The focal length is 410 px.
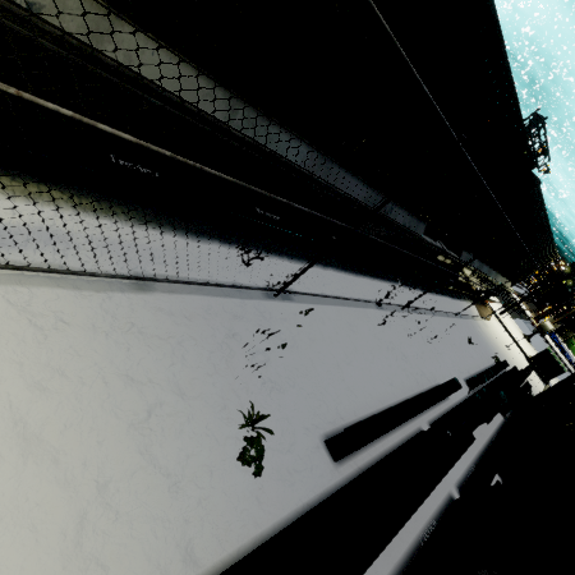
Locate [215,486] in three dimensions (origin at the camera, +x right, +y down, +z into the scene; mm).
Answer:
(-566, 1589, 3374)

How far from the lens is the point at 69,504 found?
260 cm

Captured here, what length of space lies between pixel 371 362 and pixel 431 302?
20.5ft

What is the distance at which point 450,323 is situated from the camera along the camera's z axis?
42.4 ft

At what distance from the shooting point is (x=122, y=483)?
288cm

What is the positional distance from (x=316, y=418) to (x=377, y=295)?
4.65 meters

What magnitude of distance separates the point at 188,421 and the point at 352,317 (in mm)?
4431

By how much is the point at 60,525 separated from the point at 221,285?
9.21ft

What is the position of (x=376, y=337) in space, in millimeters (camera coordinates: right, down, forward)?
(1709, 954, 7713)

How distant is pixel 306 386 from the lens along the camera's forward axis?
16.7ft

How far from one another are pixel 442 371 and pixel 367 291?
2.82 m

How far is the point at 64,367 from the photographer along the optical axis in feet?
10.1

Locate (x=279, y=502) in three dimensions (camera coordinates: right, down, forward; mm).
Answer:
(-61, 1921, 3731)

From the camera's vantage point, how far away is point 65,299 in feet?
11.2

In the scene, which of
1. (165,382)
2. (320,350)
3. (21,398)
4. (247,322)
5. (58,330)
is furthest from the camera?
(320,350)

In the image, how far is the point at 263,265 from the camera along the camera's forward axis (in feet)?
19.4

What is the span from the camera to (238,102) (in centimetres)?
379

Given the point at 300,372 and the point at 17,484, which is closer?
the point at 17,484

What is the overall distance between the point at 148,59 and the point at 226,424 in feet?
10.1

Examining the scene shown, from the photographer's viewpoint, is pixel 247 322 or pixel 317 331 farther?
pixel 317 331

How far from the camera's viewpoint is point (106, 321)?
11.8 feet

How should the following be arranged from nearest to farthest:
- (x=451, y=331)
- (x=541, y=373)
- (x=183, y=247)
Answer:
1. (x=183, y=247)
2. (x=451, y=331)
3. (x=541, y=373)

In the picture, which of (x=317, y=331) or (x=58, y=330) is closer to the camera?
(x=58, y=330)
